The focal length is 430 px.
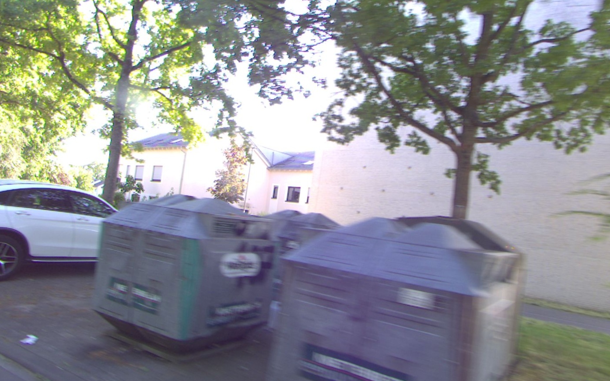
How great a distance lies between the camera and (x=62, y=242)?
25.5 feet

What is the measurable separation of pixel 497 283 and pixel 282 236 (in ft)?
11.7

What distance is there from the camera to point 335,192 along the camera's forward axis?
23.2 meters

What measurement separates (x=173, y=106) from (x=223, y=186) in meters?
19.8

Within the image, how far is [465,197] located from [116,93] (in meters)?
12.4

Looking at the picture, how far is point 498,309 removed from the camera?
9.59 ft

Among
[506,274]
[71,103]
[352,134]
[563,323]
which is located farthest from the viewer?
[71,103]

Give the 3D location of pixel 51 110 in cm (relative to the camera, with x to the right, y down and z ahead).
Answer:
(-1173, -354, 2087)

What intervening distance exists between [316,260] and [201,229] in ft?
5.19

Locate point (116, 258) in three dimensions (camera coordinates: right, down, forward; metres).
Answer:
(-2.01, 0.71, 4.66)

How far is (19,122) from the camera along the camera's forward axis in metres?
31.2

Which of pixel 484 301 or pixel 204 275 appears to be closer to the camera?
pixel 484 301

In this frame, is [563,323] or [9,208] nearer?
[9,208]

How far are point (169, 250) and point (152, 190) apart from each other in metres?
40.0

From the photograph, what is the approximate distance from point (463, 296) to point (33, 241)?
734cm

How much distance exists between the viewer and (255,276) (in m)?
4.91

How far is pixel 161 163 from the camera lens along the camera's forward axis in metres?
41.5

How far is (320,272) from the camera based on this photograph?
10.1 feet

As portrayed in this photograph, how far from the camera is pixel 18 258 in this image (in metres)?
7.15

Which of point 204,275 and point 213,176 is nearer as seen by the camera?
point 204,275

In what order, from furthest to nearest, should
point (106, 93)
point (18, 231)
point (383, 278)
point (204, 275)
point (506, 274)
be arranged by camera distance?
point (106, 93)
point (18, 231)
point (204, 275)
point (506, 274)
point (383, 278)

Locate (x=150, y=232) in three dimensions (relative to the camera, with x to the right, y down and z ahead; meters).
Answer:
(-1.55, 0.41, 4.40)

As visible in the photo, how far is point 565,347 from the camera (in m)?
6.35
